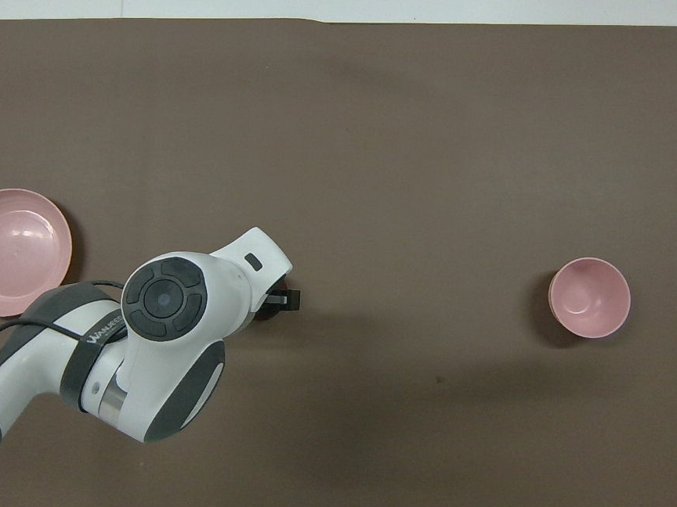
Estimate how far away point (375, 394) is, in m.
0.849
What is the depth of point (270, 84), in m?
0.919
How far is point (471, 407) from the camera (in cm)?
84.7
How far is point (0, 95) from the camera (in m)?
0.904
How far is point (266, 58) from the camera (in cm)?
92.4
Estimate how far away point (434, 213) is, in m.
0.887
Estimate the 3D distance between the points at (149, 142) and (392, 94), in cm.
41.6
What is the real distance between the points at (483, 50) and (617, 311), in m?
0.483
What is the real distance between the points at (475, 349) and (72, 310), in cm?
59.5
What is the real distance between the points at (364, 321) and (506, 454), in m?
0.300
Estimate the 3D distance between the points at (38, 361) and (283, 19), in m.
0.679
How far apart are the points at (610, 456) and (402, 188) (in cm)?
53.1
